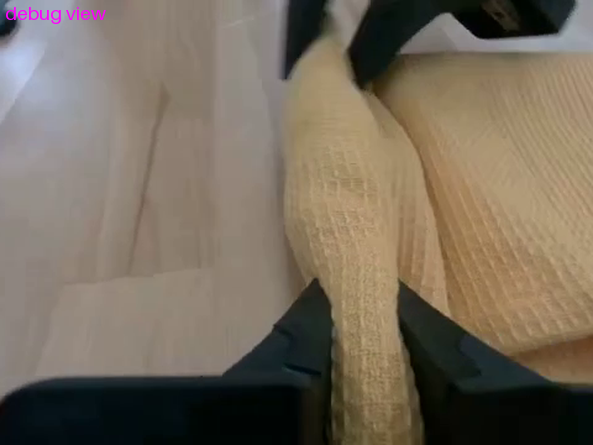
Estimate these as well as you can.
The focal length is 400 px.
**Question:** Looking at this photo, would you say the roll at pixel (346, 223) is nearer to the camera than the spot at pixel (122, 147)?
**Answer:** yes

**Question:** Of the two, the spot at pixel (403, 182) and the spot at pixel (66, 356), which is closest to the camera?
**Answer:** spot at pixel (66, 356)

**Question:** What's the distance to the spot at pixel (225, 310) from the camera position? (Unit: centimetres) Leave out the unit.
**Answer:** 11.2

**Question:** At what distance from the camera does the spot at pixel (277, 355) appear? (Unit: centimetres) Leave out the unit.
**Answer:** 6.5

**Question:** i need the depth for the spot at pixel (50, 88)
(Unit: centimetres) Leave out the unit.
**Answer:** 17.9

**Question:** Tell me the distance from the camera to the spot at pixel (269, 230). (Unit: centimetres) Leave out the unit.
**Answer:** 12.7

